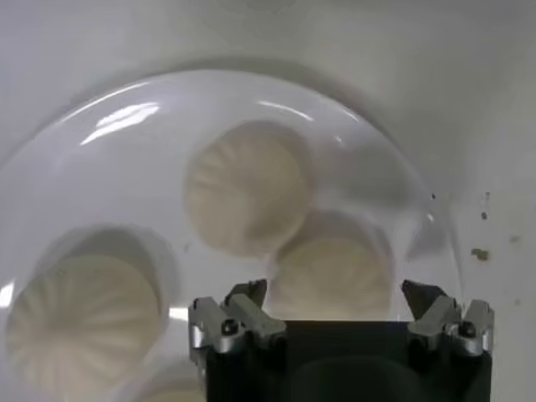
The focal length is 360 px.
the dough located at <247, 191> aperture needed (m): 0.08
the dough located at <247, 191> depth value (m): 0.24
